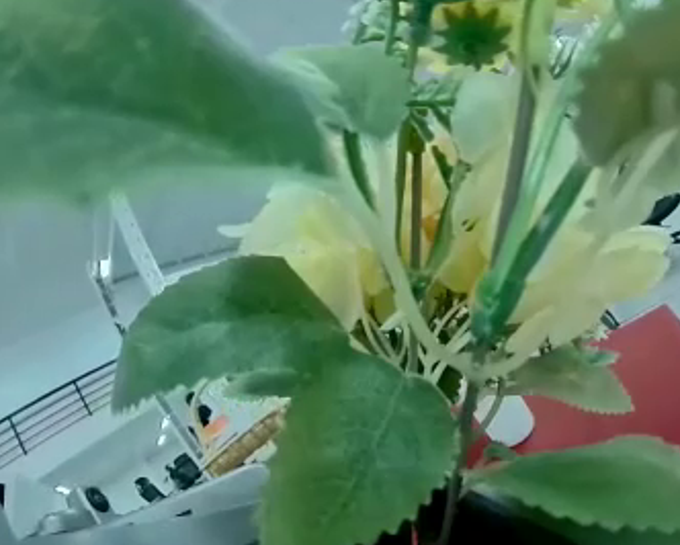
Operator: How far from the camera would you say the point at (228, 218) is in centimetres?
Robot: I'd say 155.3 cm.
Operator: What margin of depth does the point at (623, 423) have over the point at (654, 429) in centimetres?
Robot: Roughly 3.6 cm.
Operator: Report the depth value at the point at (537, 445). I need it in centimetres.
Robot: Looks like 27.2 cm.
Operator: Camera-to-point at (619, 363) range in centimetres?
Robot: 28.0 cm, roughly.
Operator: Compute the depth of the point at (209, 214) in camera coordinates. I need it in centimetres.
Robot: Looks like 143.2 cm.
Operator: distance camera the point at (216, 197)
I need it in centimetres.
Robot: It's roughly 136.7 cm from the lens.
